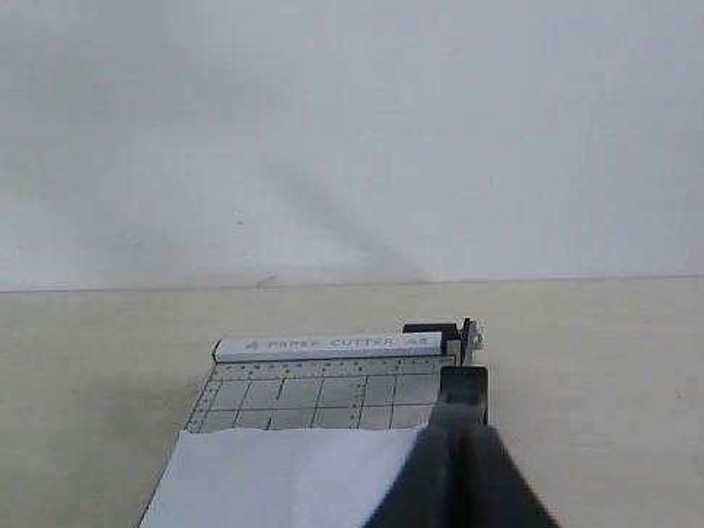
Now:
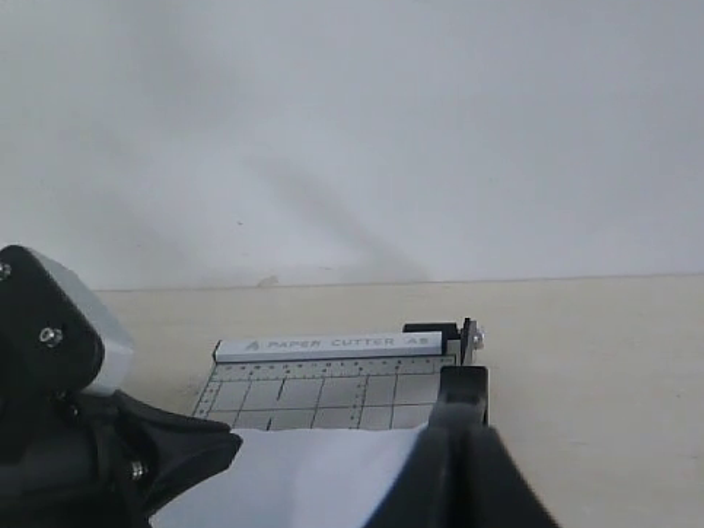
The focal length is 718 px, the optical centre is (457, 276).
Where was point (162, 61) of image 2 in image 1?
[163, 60]
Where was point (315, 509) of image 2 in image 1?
[315, 509]
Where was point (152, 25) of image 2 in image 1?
[153, 24]
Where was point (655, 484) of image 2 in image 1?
[655, 485]
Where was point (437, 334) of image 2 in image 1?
[437, 335]
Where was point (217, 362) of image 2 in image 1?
[217, 361]
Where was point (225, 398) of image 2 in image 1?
[224, 398]
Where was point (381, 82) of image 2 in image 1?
[381, 82]
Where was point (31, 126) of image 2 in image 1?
[31, 124]
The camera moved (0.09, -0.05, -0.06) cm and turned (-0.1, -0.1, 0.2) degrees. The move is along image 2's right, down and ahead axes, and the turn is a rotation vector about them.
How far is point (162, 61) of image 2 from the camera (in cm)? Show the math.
Match in image 1: (163, 60)
Lens distortion: small
With the camera's turn undone = (163, 60) rotated by (0.1, 0.1, -0.2) degrees = (164, 60)
Disparity in x = 164 − 162 = 2 px, too small to triangulate
Depth by eye ≈ 56.0 cm
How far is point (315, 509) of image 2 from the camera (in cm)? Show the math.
Match in image 1: (315, 509)
Lens distortion: small
With the camera's turn undone = (315, 509) rotated by (0.1, 0.1, -0.2) degrees = (317, 508)
Disparity in x = 317 − 315 = 2 px, too small to triangulate
Depth by eye ≈ 39.8 cm
